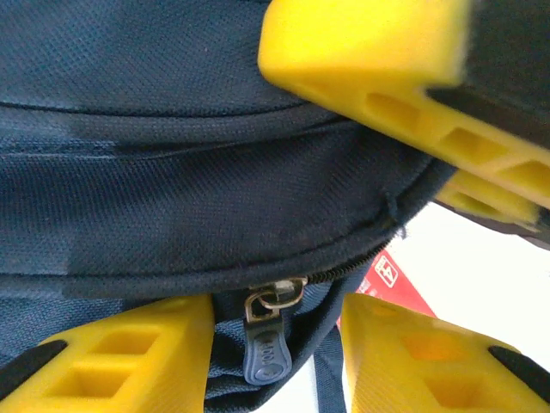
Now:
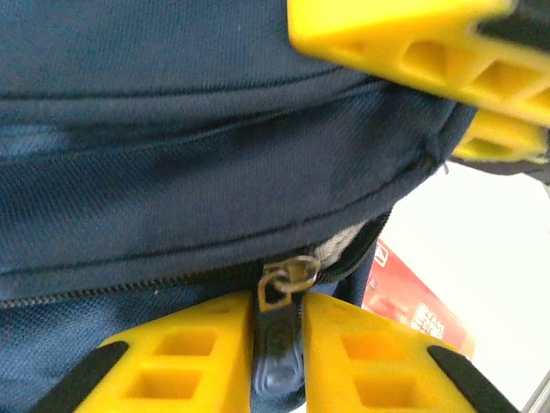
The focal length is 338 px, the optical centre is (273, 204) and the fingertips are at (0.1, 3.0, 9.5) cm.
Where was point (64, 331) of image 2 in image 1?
[17, 319]
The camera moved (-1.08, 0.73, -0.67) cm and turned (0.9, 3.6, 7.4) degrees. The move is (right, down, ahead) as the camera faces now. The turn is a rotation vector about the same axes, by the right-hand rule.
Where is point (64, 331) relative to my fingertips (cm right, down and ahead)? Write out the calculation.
In image 1: (17, 319)
Lens distortion: small
Corrected for the turn = (17, 319) rotated by (-0.9, -3.6, -7.4) degrees = (-1, 366)
Parallax in x = -1 − 64 = -65 px
Pixels from centre = -1 − 273 = -274 px
Depth = (focal length × move right − pixels from centre × move ahead) / parallax = (338 × (-1.08) − (-274) × (-0.67)) / (-65) = (-365.04 − 183.58) / (-65) = -548.62 / (-65) = 8.4 cm
Right of the camera = (x − centre x) × depth / focal length = (64 − 273) × 8.4 / 338 = -5.2 cm
Down from the camera = (y − centre y) × depth / focal length = (331 − 204) × 8.4 / 338 = 3.2 cm
From the fingertips = (right, down, depth) − fingertips = (-5.2, 3.2, 8.4) − (0.1, 3.0, 9.5) = (-5.3, 0.2, -1.1) cm
Would closing now pinch that exact spot? no
